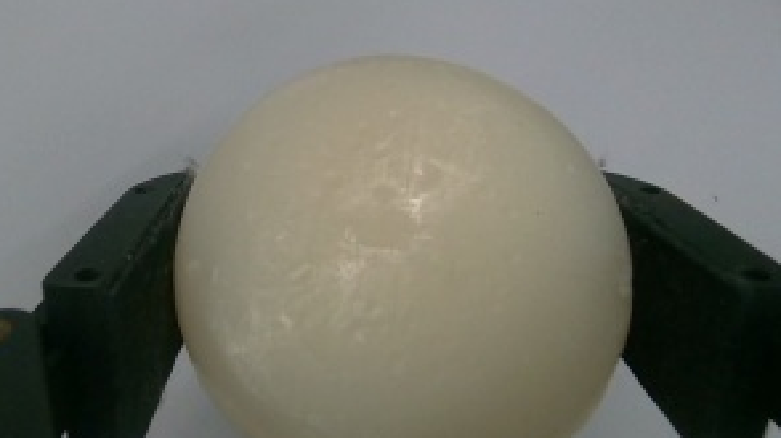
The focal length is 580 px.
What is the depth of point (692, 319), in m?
0.072
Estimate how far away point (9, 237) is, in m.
0.158
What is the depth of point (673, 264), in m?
0.074
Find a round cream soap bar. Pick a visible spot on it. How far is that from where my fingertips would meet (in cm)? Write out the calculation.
Where the fingertips would meet: at (376, 213), depth ≈ 11.4 cm
Round cream soap bar: at (402, 266), depth ≈ 6.5 cm
Ahead = object depth − fingertip depth = 6.5 − 11.4 = -4.9 cm
Right of the fingertips ≈ -0.1 cm
Down from the fingertips ≈ 0.3 cm
Total distance = √(ahead² + right² + down²) = √((-4.9)² + (-0.1)² + 0.3²) = 4.9 cm
